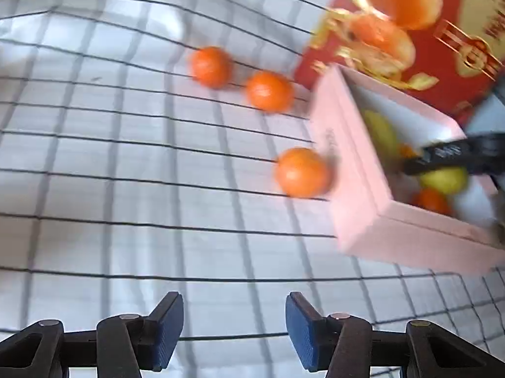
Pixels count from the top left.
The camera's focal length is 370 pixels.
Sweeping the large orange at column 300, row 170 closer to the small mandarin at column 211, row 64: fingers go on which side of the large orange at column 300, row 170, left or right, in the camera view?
right
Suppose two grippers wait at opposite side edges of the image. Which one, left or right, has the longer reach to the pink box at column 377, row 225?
left
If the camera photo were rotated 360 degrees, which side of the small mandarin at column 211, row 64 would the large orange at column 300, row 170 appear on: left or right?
right
